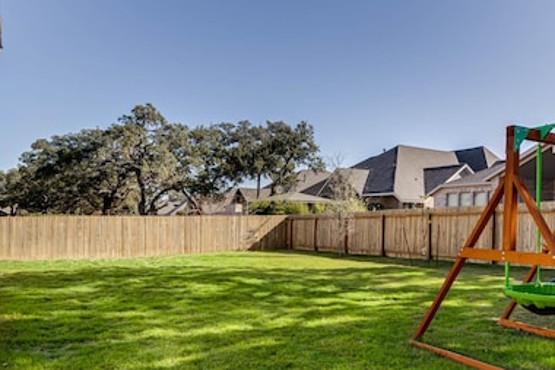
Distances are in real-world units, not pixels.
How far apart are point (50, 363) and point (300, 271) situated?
6953 millimetres

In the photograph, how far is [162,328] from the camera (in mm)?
4785

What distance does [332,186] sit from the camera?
2195 centimetres

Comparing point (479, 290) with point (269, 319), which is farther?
point (479, 290)

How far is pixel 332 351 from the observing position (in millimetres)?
3701

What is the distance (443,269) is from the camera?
10169mm

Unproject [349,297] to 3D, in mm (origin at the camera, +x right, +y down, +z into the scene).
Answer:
(1109, 1712, 6485)

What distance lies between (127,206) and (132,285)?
70.6ft

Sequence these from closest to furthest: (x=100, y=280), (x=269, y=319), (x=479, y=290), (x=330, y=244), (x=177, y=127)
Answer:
1. (x=269, y=319)
2. (x=479, y=290)
3. (x=100, y=280)
4. (x=330, y=244)
5. (x=177, y=127)

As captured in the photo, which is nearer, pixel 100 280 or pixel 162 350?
pixel 162 350

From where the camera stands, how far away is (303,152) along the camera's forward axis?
33.1 m

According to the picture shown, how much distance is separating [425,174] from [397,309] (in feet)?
70.6

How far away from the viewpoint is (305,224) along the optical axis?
57.3ft

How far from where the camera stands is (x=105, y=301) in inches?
256

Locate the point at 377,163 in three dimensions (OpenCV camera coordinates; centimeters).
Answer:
(640, -135, 2740)

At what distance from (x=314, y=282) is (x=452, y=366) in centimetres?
500

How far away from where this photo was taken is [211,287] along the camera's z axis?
7774mm

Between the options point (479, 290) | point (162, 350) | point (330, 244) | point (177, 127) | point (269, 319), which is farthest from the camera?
point (177, 127)

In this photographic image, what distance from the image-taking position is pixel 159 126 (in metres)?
27.5

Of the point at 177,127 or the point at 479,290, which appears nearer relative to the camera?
the point at 479,290

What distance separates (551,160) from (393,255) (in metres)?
9.06

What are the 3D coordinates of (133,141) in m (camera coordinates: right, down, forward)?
(-7.98, -2.39, 26.49)

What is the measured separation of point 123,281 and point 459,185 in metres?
16.6
